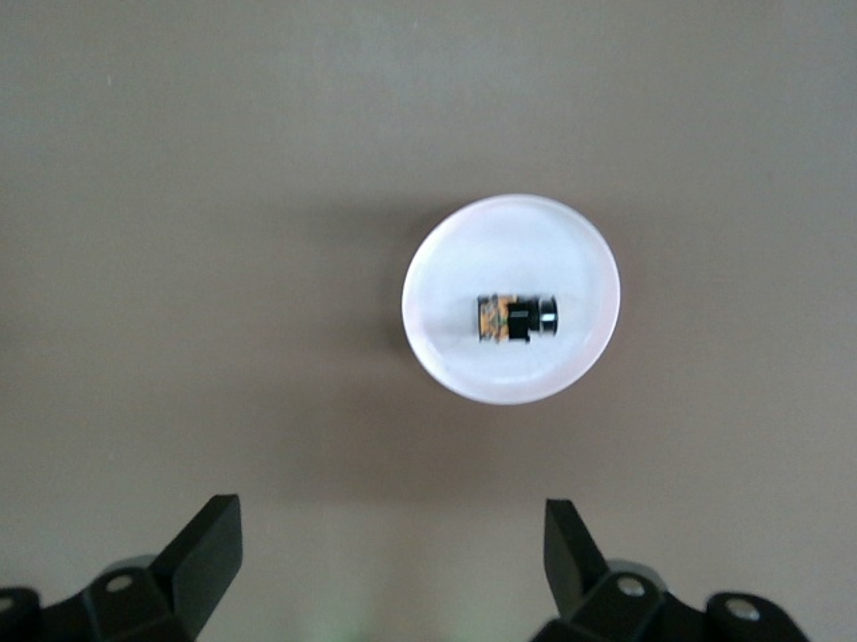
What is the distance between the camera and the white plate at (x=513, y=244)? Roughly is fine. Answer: 17 inches
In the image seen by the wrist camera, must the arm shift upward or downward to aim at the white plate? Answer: up
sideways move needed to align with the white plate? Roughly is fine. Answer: right 3 inches
